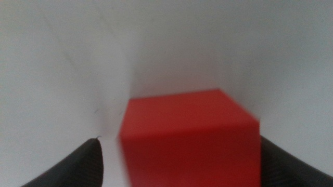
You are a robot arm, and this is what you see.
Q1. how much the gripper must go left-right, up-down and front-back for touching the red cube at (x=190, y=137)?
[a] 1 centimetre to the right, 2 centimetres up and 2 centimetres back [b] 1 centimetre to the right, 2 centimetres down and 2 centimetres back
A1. a

